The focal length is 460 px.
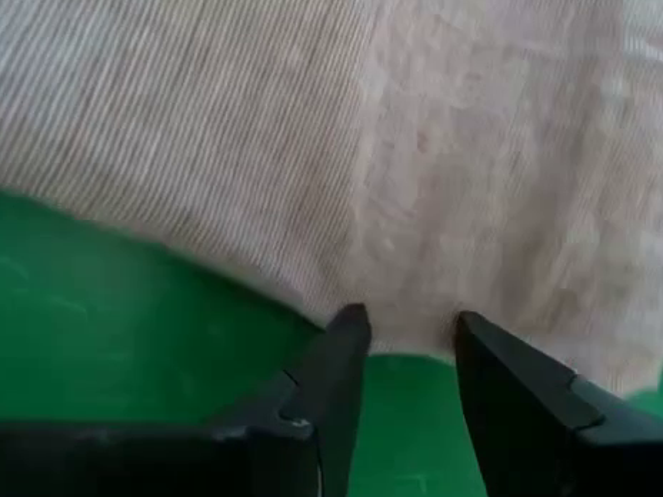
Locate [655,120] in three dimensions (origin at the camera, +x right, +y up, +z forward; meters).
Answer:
(0.086, 0.034, 0.118)

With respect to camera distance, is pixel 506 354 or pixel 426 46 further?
pixel 426 46

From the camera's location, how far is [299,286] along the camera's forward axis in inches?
4.19

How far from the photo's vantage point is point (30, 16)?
90 mm

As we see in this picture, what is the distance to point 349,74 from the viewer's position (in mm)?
105

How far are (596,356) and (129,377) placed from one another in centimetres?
11.5

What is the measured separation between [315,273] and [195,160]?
0.118 ft

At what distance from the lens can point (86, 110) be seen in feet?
0.298

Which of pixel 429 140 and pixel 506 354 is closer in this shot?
pixel 506 354

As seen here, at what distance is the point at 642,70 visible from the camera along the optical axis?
0.117 metres

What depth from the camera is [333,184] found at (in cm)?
10.6

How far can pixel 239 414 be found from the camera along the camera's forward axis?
0.201 ft

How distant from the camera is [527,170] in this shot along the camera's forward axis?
0.117 metres

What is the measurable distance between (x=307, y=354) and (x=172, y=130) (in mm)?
54

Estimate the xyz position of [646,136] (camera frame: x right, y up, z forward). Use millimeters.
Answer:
(83, 30, 118)

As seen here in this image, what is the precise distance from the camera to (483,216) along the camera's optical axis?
0.376 ft

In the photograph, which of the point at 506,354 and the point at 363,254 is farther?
the point at 363,254

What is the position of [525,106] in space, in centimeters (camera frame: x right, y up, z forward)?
(5.0, 3.6, 11.6)

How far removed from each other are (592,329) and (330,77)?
0.092 m

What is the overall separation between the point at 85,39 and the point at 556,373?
10.5cm

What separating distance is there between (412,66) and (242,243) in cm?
5.8
